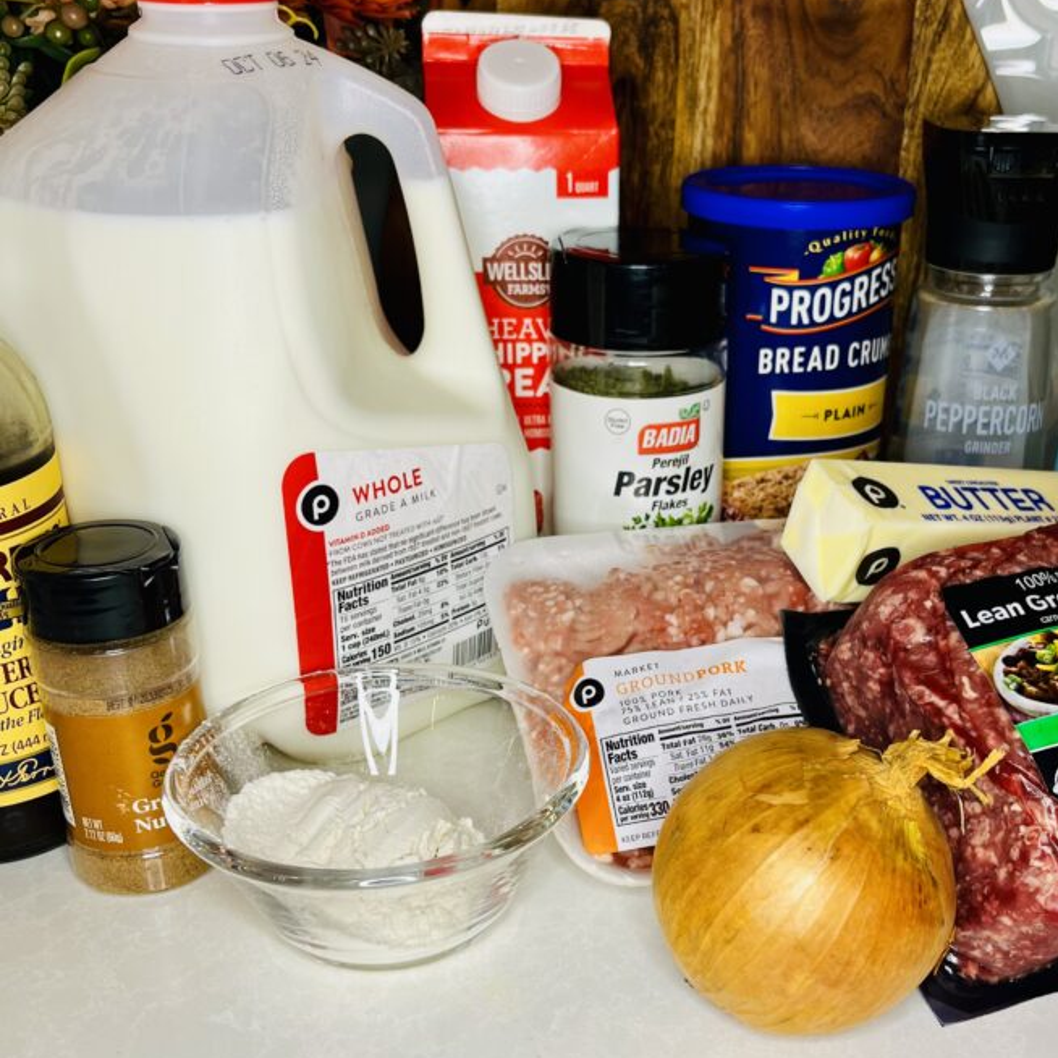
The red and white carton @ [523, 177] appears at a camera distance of 72.4 cm.
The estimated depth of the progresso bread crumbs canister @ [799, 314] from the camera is 73.1 cm.
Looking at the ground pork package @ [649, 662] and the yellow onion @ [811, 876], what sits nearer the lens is the yellow onion.
